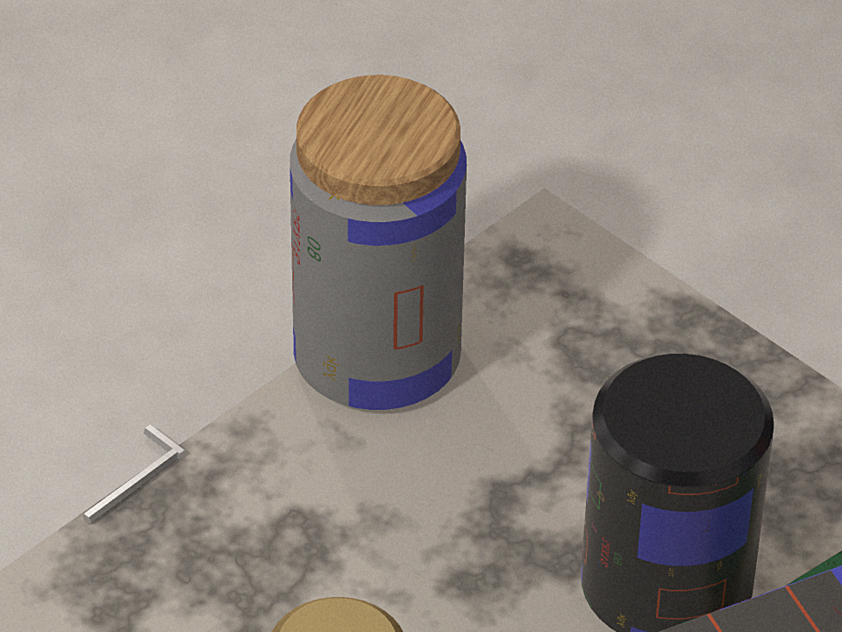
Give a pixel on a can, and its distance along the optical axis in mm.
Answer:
(674, 491), 1353 mm

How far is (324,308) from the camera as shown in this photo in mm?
1478

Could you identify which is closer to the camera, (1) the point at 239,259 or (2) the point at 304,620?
(2) the point at 304,620

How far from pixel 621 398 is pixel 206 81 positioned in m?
0.385

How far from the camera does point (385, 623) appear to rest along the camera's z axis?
1.262 m

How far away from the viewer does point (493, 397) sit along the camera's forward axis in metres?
1.528

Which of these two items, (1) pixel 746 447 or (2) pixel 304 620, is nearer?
(2) pixel 304 620

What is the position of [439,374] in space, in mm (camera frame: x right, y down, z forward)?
(8, 26, 1515)

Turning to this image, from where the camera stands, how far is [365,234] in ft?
4.712

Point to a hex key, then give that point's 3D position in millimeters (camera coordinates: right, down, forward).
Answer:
(141, 477), at (-123, 71, 1485)

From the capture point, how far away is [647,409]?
1.374m

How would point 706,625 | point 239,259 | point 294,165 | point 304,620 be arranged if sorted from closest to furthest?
point 706,625
point 304,620
point 294,165
point 239,259

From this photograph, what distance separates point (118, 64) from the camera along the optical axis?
1.686m

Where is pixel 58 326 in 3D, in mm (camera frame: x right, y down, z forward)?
(-167, 5, 1557)

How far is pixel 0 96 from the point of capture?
65.67 inches

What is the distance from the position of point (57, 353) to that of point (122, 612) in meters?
0.158

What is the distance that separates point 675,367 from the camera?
1.391m

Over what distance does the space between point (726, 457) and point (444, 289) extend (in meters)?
0.180

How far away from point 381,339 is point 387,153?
94 mm
